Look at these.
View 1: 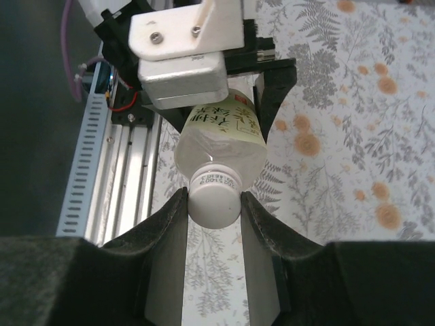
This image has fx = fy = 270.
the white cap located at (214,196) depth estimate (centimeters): 13.7
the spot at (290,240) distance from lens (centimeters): 8.0
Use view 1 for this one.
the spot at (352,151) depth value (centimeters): 46.7
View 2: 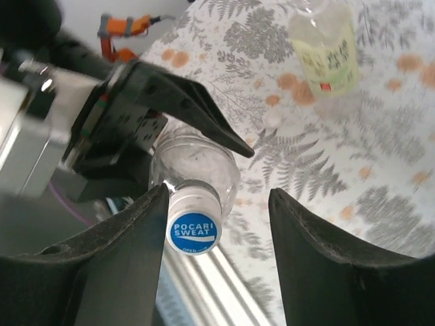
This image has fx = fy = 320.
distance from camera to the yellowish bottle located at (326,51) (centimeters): 31.1
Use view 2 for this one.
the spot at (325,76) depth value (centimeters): 34.9
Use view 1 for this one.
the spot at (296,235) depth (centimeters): 8.5
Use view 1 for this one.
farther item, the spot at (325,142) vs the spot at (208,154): spot at (325,142)
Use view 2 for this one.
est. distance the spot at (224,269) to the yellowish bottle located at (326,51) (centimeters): 31.8
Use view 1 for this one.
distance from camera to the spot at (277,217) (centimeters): 41.9
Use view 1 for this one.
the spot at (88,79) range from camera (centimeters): 48.8
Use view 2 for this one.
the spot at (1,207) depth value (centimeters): 75.0
